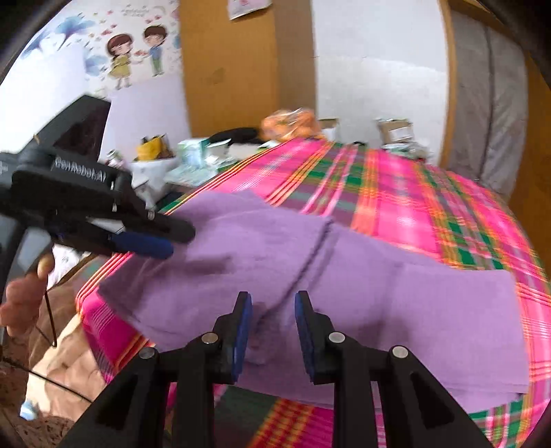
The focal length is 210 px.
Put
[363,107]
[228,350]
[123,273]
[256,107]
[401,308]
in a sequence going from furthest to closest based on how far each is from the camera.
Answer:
[363,107], [256,107], [123,273], [401,308], [228,350]

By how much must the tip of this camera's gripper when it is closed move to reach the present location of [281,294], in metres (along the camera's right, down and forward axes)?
(0.005, 0.004, 0.032)

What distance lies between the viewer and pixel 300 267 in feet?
0.590

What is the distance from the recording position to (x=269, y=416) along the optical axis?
0.109 metres

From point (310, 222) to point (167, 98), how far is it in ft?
5.326

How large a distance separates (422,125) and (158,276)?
5.225 ft

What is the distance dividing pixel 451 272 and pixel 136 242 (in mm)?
301

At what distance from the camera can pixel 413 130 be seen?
105.6 centimetres

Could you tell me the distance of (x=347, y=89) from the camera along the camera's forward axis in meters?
1.148

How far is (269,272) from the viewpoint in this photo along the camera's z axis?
0.180 m

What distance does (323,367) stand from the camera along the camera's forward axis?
0.067m

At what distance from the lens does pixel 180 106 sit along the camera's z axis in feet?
4.180

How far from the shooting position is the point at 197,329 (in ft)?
0.494

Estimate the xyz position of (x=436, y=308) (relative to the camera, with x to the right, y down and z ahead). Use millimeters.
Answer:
(142, 58, 137)

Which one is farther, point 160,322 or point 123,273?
point 123,273

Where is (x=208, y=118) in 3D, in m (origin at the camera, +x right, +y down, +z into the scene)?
(-0.463, -0.874, 1.269)

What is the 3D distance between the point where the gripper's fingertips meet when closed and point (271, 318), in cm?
3.2

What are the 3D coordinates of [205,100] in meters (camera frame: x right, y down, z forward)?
(-0.469, -0.978, 1.177)

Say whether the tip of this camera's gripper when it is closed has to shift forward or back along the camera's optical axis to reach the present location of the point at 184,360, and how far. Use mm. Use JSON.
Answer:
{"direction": "back", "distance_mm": 65}

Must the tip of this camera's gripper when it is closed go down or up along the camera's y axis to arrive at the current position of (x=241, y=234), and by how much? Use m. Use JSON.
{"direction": "up", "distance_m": 0.045}

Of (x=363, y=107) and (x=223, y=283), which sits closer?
(x=223, y=283)

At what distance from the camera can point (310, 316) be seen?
96 millimetres

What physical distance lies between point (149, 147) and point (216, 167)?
689mm

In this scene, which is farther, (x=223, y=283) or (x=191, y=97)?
(x=191, y=97)

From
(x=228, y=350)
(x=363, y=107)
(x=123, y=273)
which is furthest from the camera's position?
(x=363, y=107)

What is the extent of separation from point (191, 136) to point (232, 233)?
5.312 feet

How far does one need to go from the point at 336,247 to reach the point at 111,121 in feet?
4.951
